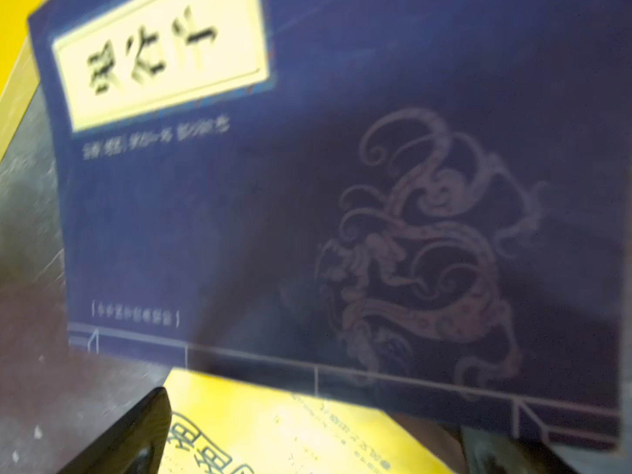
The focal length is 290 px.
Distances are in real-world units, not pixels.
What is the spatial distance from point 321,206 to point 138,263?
81 mm

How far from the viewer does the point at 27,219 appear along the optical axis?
17.7cm

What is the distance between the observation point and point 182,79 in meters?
0.096

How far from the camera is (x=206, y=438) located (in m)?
0.138

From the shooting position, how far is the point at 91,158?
0.395ft

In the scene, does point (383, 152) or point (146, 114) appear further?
point (146, 114)

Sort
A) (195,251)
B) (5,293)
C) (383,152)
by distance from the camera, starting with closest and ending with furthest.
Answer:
(383,152) < (195,251) < (5,293)

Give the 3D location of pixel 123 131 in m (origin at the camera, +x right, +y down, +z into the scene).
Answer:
(-0.074, -0.038, 0.111)

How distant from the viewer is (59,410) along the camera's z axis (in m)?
0.190

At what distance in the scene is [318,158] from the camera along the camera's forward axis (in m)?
0.085

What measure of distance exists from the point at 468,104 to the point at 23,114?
22.8 cm

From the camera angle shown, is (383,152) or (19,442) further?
(19,442)

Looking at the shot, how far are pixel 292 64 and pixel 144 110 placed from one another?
5.9 cm

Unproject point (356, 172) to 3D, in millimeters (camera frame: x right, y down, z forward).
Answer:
(11, -17, 81)

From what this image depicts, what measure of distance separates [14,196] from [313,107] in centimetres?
21.1

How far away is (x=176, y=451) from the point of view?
0.147 meters

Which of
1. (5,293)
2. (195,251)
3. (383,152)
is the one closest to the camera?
(383,152)

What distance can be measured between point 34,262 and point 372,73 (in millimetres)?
224

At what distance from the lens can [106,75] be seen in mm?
109

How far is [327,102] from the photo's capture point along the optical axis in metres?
0.082

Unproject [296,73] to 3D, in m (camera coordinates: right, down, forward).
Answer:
(-0.006, -0.043, 0.084)

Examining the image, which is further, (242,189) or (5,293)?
(5,293)

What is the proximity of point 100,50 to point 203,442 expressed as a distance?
0.163 m
